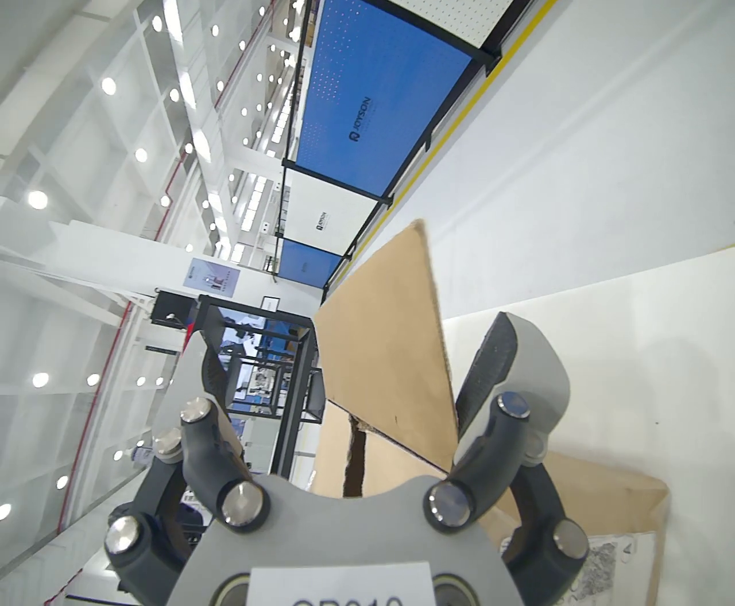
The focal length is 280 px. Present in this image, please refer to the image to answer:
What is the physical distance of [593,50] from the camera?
996 millimetres

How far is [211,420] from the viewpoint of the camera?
7.4 centimetres

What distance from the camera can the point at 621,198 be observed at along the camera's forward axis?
82.3 centimetres

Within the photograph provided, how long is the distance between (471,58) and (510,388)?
235.5 centimetres

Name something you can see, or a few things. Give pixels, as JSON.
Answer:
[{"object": "high white ceiling", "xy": [75, 47]}]

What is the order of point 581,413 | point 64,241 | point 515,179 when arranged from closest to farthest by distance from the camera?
point 581,413 < point 515,179 < point 64,241

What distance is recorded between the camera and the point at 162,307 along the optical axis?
3603 mm

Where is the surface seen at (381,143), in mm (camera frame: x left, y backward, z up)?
(-164, -2431, 1369)

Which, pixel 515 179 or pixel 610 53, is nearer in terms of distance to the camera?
pixel 610 53

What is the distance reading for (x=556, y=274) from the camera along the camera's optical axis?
100.1 centimetres

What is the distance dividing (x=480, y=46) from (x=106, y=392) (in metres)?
6.559

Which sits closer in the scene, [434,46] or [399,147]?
[434,46]

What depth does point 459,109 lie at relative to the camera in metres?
2.065

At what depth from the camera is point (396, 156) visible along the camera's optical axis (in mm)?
2543

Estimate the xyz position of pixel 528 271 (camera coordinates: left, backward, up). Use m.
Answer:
(-0.674, -1.124, 0.110)

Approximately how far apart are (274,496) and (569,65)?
68.88 inches

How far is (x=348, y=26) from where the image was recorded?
5.325 feet

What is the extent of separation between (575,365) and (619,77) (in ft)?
4.205
